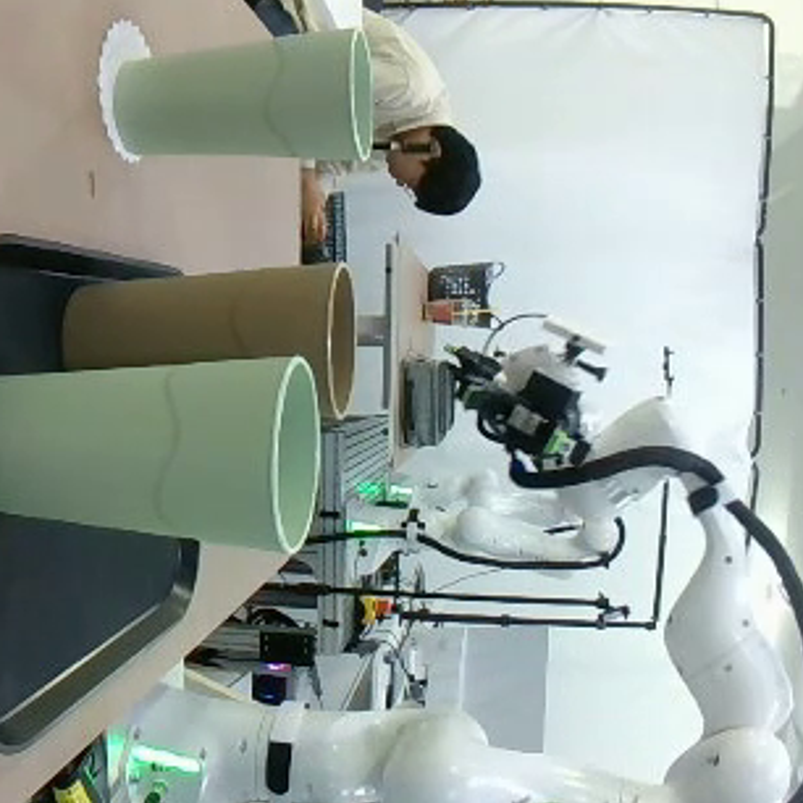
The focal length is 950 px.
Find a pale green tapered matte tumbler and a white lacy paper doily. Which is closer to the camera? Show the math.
Pale green tapered matte tumbler: pixel (200, 452), depth ≈ 37.0 cm
White lacy paper doily: pixel (124, 45), depth ≈ 57.1 cm
Compare the depths: 37.0 < 57.1
Answer: pale green tapered matte tumbler
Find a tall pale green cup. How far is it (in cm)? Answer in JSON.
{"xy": [276, 98], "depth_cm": 53.5}
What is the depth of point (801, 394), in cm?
355.3
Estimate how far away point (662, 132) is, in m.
3.058
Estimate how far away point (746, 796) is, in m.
0.890
